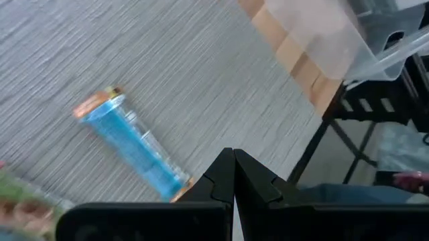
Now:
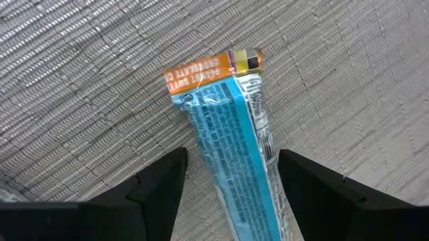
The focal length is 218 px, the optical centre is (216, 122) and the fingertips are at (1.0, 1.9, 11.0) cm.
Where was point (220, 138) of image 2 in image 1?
[111, 130]
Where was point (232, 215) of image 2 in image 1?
[140, 169]
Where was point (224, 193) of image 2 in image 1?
[128, 158]
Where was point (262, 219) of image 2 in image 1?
[156, 166]
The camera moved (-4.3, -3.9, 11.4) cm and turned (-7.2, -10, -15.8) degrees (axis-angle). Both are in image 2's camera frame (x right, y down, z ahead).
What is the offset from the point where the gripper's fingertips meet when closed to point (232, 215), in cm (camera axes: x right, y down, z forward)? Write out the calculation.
Match in image 1: (140, 169)
Lens distortion: small
With the camera's turn undone = (140, 169) rotated by (7.2, 10, 15.8) degrees = (175, 124)
Parallax in y = 124 - 215 = -91 px
Pixels from centre = 124 - 122 = 2 px
Depth = (focal length × move down - pixels from centre × move ahead) / parallax = (218 × (-3.9) - 2 × 11.4) / (-91) = (-850.2 - 22.8) / (-91) = -873 / (-91) = 9.6 cm
Right of the camera = (x - centre x) × depth / focal length = (232 - 216) × 9.6 / 218 = 0.7 cm
Down from the camera = (y - centre y) × depth / focal length = (215 - 122) × 9.6 / 218 = 4.1 cm
From the fingertips = (right, down, depth) - fingertips = (0.7, 4.1, 9.6) - (1.0, 1.9, 11.0) = (-0.3, 2.2, -1.4) cm
Between the fingers? maybe
